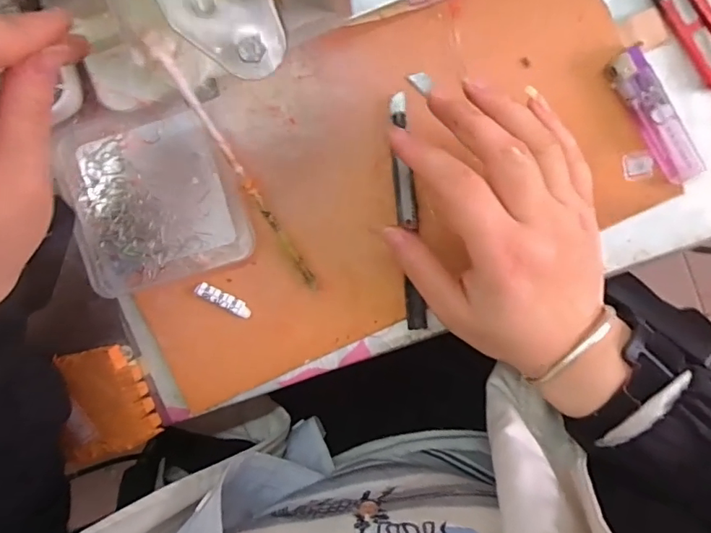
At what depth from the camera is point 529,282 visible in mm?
244

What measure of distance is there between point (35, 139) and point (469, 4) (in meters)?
0.234

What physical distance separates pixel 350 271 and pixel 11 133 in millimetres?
185

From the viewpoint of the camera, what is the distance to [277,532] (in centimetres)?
26.5

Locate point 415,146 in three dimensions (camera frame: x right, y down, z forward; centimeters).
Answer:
(2.9, -5.9, 24.9)

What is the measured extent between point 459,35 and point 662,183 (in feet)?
0.463

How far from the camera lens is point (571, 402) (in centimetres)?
28.2

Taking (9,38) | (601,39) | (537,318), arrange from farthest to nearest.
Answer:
(601,39) > (537,318) > (9,38)

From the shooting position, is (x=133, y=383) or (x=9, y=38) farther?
(x=133, y=383)

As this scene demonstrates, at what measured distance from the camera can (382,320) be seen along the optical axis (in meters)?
0.312

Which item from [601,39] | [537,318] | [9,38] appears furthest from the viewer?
[601,39]

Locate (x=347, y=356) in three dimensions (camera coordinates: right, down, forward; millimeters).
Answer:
(-6, 56, 318)

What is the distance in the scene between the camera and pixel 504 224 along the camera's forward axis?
0.788 ft

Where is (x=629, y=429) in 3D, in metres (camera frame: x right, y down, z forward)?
(0.138, 0.083, 0.267)

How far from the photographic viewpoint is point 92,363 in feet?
1.023

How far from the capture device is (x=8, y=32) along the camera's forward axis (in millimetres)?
160

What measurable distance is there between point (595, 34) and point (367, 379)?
294mm

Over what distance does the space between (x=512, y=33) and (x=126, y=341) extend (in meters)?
0.301

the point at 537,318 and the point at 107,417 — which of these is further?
the point at 107,417

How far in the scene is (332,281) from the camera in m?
0.308

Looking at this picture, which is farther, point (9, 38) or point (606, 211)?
point (606, 211)

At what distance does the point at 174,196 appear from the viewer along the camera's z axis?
306mm

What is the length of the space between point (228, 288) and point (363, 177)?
108mm
